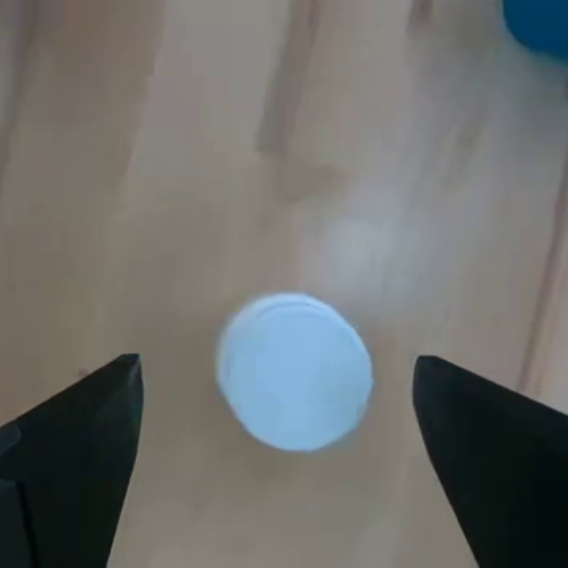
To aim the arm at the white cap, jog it 5 millimeters right and 9 millimeters down.
